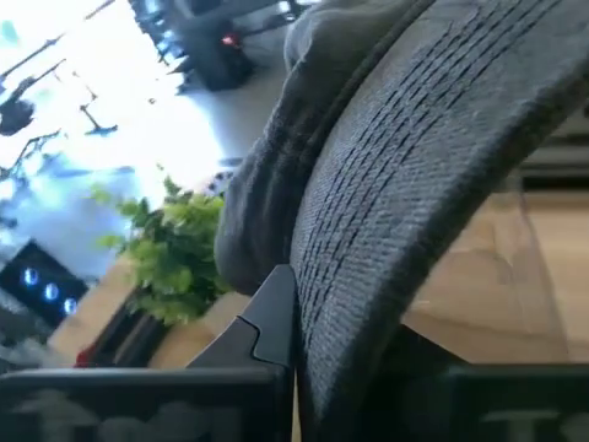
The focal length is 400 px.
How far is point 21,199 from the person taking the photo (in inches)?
132.68

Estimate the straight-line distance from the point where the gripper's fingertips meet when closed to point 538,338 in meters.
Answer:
0.232

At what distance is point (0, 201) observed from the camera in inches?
126.16

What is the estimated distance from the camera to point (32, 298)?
2171 mm

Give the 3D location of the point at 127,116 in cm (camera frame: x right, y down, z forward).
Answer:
(-155.4, -97.3, 361.7)

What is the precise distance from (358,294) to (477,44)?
44 mm

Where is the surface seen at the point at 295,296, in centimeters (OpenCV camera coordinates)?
(0.0, 1.6, 8.7)

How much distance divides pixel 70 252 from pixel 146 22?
6.415ft

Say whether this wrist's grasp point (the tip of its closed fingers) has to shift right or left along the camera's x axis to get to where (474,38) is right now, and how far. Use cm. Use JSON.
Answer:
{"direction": "right", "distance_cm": 2.5}

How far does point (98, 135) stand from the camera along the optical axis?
3639 mm

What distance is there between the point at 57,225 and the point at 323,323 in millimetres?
3393

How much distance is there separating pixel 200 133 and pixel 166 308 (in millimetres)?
2793

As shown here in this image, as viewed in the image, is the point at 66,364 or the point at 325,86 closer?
the point at 325,86

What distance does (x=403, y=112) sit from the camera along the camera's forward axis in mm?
73

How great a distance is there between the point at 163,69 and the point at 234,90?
2.914 feet

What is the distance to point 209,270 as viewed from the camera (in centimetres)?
28.9

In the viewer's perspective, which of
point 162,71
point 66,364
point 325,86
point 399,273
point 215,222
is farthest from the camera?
point 162,71

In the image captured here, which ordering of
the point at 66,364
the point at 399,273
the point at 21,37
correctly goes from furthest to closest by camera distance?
the point at 21,37, the point at 66,364, the point at 399,273

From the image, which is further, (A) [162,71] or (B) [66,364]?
(A) [162,71]

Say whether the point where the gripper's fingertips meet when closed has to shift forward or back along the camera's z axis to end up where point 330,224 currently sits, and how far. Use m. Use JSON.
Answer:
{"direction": "back", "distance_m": 0.026}

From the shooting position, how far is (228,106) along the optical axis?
120.08 inches

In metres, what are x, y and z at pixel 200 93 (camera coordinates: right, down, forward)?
(-0.832, -1.123, 3.494)

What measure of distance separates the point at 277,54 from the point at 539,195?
3.031 meters

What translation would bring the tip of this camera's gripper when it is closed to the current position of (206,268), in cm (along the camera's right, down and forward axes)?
(-6.8, 1.6, 17.9)

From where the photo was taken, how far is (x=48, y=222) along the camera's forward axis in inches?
119.51

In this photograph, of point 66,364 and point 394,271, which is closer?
point 394,271

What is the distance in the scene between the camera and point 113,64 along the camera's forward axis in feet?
11.174
